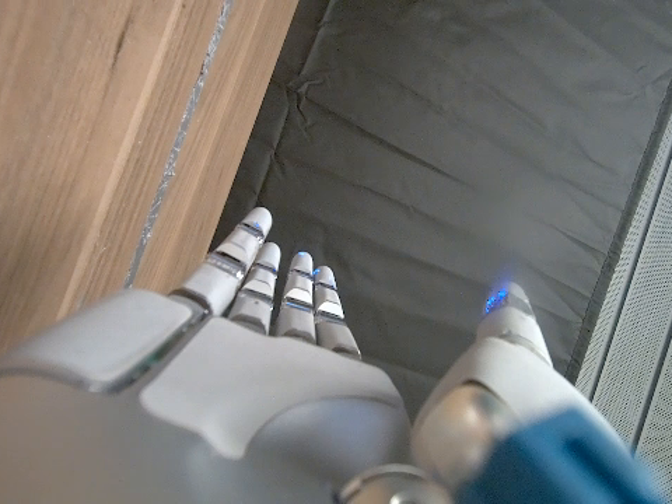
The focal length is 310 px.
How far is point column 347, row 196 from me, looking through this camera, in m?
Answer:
0.600 m
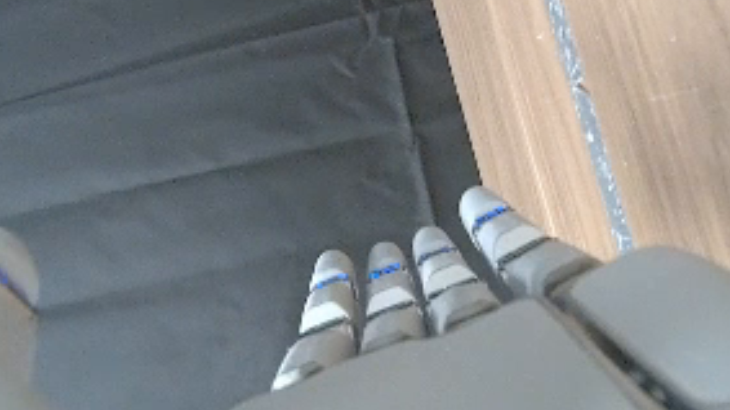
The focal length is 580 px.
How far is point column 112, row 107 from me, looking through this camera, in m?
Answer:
0.541 m
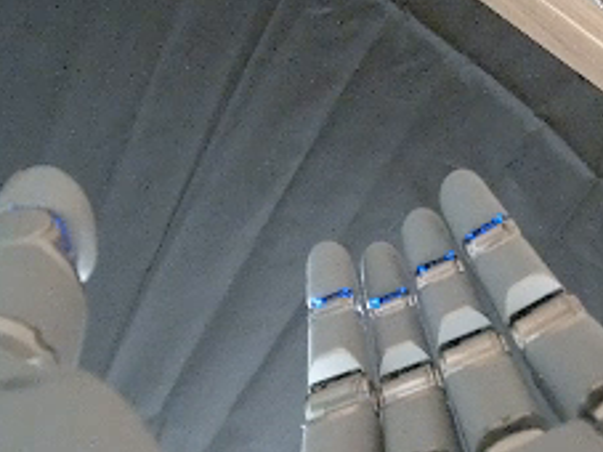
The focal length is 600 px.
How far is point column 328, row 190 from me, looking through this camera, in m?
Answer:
0.728 m
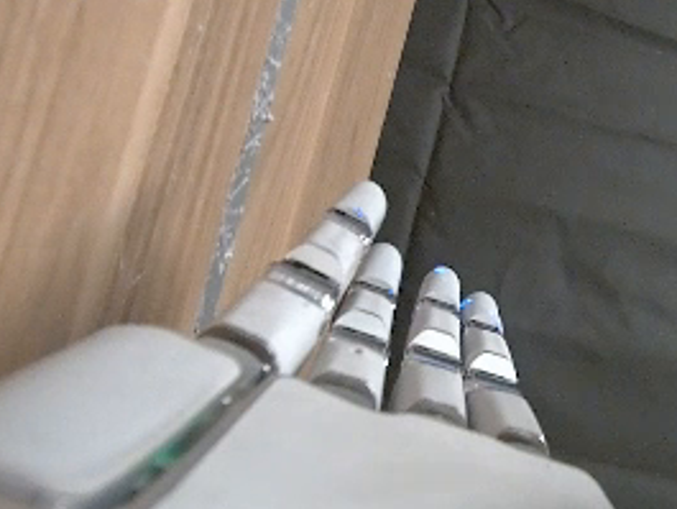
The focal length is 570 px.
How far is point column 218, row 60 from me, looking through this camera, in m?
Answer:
0.245 m
